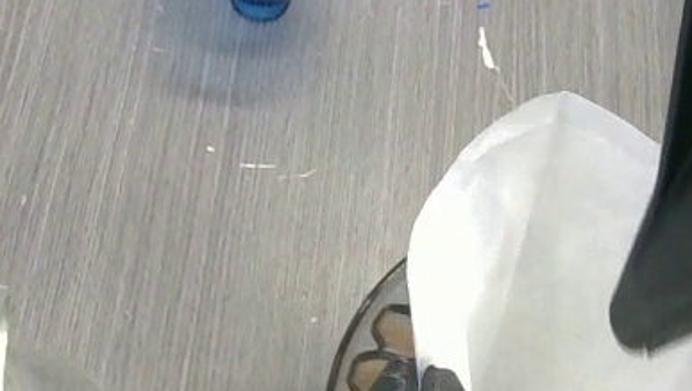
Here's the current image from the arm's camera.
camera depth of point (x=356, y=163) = 41.4 centimeters
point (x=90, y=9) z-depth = 43.6 centimeters
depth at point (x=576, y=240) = 16.5 centimeters
